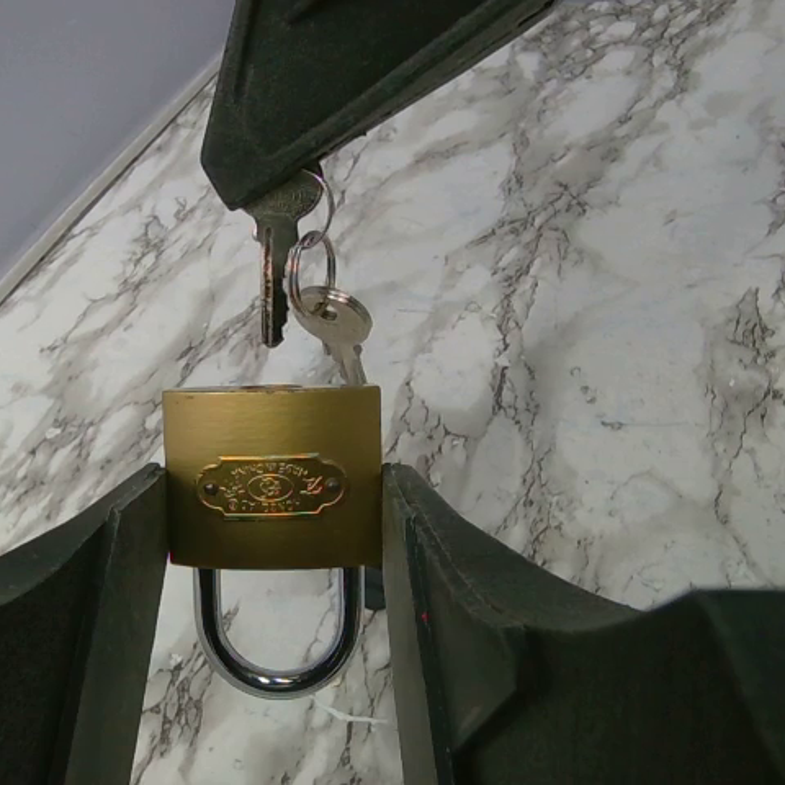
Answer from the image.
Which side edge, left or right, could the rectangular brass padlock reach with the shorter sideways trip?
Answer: Left.
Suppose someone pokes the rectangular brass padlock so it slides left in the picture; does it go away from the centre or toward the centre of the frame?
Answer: Away from the centre.
